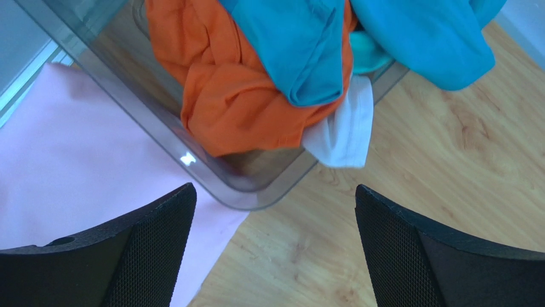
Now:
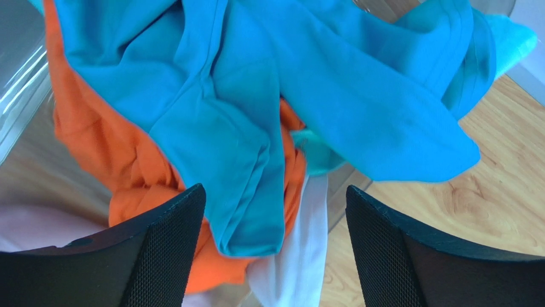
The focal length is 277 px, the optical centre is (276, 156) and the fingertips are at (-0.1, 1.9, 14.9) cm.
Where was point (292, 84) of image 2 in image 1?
out of view
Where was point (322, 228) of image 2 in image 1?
[368, 101]
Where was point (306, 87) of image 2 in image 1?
out of view
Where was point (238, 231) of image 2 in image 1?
[304, 86]
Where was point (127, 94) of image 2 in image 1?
out of view
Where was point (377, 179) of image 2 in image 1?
[412, 69]
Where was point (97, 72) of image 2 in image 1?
out of view
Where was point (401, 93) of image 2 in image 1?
out of view
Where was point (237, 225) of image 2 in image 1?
[303, 82]
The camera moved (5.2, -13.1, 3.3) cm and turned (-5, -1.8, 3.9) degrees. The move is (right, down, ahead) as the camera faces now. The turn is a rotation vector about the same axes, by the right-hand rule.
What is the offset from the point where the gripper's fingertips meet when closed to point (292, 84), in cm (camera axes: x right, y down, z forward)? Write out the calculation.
In image 1: out of view, so can't triangulate
Depth by eye ~ 19.8 cm
Right of the camera = (x - centre x) * depth / focal length = (292 - 276) * 19.8 / 277 = 1.1 cm
Down from the camera = (y - centre y) * depth / focal length = (84 - 156) * 19.8 / 277 = -5.1 cm
Offset = (right, down, depth) - fingertips = (1.1, -5.1, 19.8) - (-0.1, 1.9, 14.9) = (1.2, -7.0, 4.9) cm
Between the fingers? no
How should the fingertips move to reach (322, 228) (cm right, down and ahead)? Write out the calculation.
In image 1: (368, 101)
Lens distortion: small
Without the rotation = (368, 101) rotated by (5, 1.8, -3.9) degrees = (375, 68)
Disparity in y = 68 - 228 = -160 px
Pixels from centre = 68 - 156 = -88 px
Depth = (focal length * move down - pixels from centre * move ahead) / disparity = (277 * (-13.1) - (-88) * 3.3) / (-160) = (-3628.7 - (-290.4)) / (-160) = -3338.3 / (-160) = 20.9 cm
Right of the camera = (x - centre x) * depth / focal length = (322 - 276) * 20.9 / 277 = 3.5 cm
Down from the camera = (y - centre y) * depth / focal length = (228 - 156) * 20.9 / 277 = 5.4 cm
Offset = (right, down, depth) - fingertips = (3.5, 5.4, 20.9) - (-0.1, 1.9, 14.9) = (3.6, 3.5, 6.0) cm
Between the fingers? no
